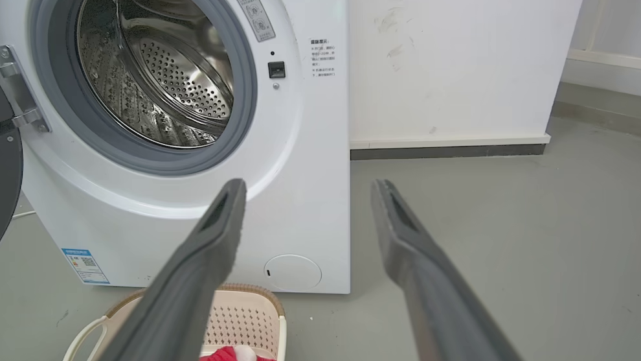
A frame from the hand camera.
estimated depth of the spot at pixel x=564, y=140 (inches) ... 46.6
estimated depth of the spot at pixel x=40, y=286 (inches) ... 29.2
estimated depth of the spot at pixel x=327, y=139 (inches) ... 18.3
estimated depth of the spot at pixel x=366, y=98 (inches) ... 40.3
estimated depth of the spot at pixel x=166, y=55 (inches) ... 31.0
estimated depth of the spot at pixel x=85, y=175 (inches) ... 21.4
